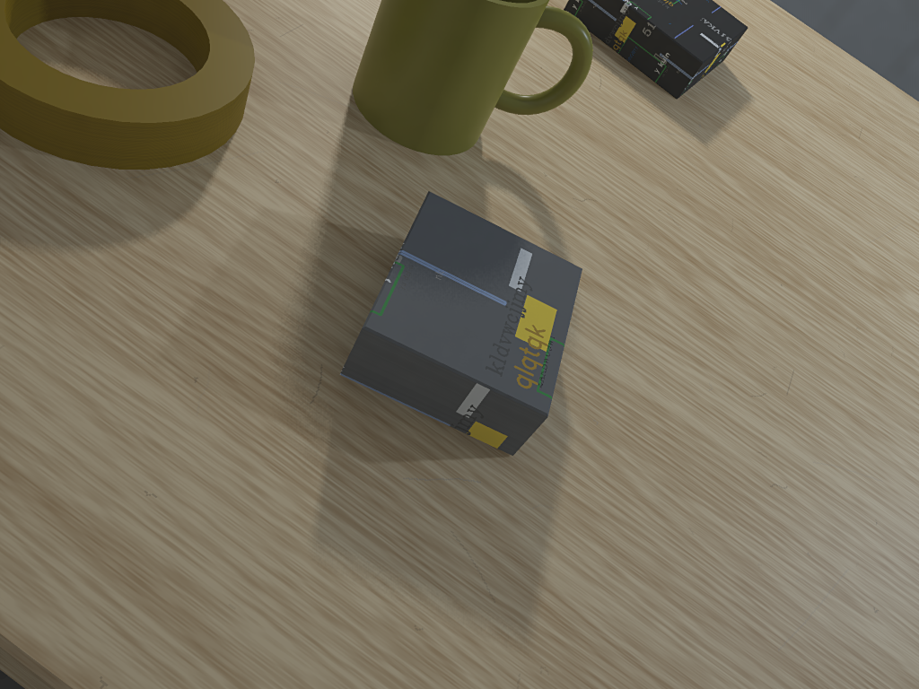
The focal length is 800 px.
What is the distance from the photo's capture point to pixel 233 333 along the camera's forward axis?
11.36 inches

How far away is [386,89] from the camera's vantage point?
1.215ft

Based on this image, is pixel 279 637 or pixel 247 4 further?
pixel 247 4

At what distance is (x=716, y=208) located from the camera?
1.515ft

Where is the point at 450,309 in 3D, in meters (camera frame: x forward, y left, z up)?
(0.293, 0.003, 0.013)

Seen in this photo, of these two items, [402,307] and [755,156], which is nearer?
[402,307]

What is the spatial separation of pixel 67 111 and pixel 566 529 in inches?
9.29

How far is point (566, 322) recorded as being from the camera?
312 mm

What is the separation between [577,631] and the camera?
10.68 inches

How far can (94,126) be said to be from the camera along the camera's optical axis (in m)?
0.294

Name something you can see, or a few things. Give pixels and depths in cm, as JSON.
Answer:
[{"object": "mug", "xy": [457, 68], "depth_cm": 35.3}]

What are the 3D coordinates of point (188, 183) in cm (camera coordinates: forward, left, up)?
(32.2, 10.9, 6.5)

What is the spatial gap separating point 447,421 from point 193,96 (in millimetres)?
163

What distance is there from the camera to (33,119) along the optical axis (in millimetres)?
292

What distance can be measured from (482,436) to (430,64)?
16.8 cm

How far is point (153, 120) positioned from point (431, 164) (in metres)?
0.133

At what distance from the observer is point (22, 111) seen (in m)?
0.291

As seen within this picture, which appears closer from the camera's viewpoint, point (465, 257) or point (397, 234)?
point (465, 257)
